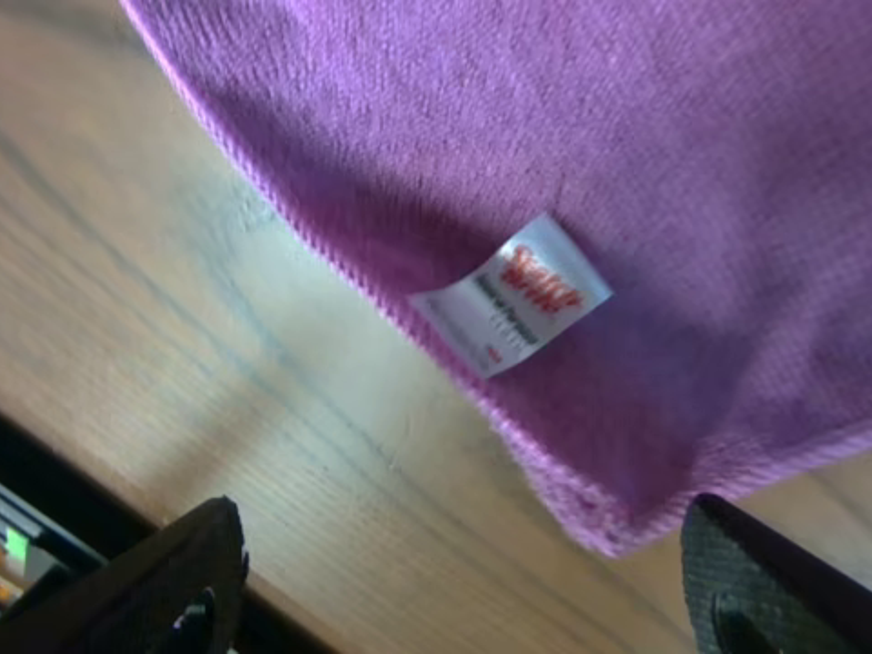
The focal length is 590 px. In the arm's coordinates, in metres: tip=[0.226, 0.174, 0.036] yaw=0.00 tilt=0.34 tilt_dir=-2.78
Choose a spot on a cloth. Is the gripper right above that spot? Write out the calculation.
Cloth: pixel (772, 151)
Where the gripper would land: (525, 365)
Gap right in the image: about 0.039 m
Gap up in the image: about 0.054 m
Image right, in the arm's axes = (cos(yaw), sin(yaw)) = (cos(0.00), sin(0.00)) = (1.000, 0.000)
Image up, in the arm's axes = (-sin(yaw), cos(yaw)) = (0.000, 1.000)
Move = gap right * image right + gap up * image up = 0.039 * (1.000, 0.000) + 0.054 * (0.000, 1.000) = (0.039, 0.054) m
New position = tip + move = (0.226, 0.174) + (0.039, 0.054) = (0.265, 0.228) m
Distance to move = sqrt(0.039^2 + 0.054^2) = 0.067 m
Lined up (within 0.02 m)? 0.067 >= 0.02, so no
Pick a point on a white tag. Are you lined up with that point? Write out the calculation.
White tag: pixel (502, 311)
Where the gripper would land: (525, 365)
Gap right in the image: about -0.003 m
Gap up in the image: about 0.021 m
Image right, in the arm's axes = (cos(yaw), sin(yaw)) = (cos(0.00), sin(0.00)) = (1.000, 0.000)
Image up, in the arm's axes = (-sin(yaw), cos(yaw)) = (0.000, 1.000)
Move = gap right * image right + gap up * image up = -0.003 * (1.000, 0.000) + 0.021 * (0.000, 1.000) = (-0.003, 0.021) m
New position = tip + move = (0.226, 0.174) + (-0.003, 0.021) = (0.223, 0.195) m
Distance to move = sqrt((-0.003)^2 + 0.021^2) = 0.021 m
Lined up (within 0.02 m)? 0.021 >= 0.02, so no
